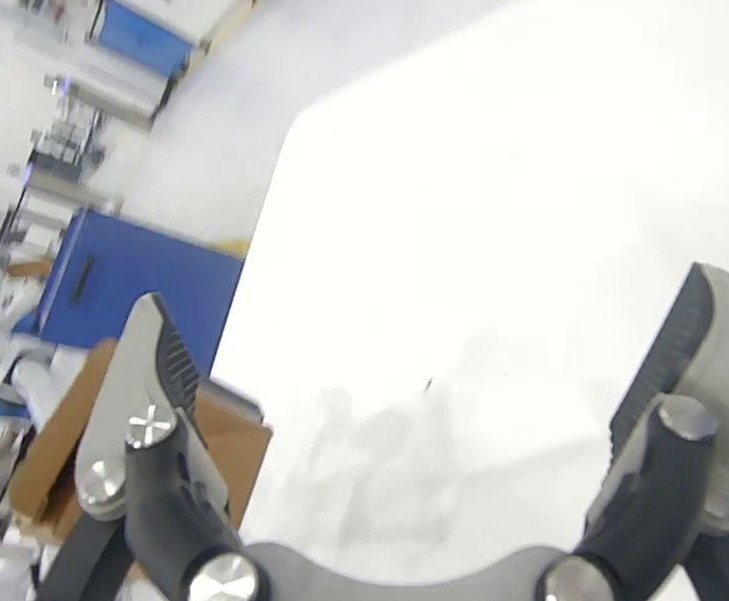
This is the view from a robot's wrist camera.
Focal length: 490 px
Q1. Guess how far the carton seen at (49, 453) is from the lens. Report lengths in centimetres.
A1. I'd estimate 21.5 cm.

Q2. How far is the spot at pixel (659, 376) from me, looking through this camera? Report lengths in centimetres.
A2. Somewhere near 8.4 cm.

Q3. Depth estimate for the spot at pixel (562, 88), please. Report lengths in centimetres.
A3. About 38.0 cm from the camera.

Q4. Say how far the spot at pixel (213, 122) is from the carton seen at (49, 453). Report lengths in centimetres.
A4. About 440.6 cm.

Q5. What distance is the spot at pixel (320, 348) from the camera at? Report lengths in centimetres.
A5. Close to 55.2 cm.

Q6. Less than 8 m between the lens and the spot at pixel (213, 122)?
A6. yes

